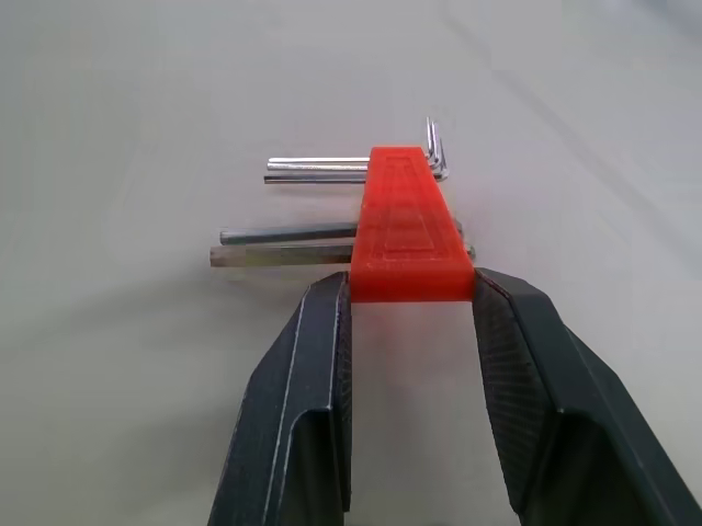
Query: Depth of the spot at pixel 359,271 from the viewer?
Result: 3.7 inches
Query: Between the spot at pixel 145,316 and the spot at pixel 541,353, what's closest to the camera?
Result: The spot at pixel 541,353
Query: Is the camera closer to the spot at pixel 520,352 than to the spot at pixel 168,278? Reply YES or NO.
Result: YES
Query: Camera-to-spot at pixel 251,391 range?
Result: 2.5 inches
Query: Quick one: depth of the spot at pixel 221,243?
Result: 5.1 inches
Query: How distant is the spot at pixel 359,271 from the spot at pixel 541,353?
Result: 1.6 inches
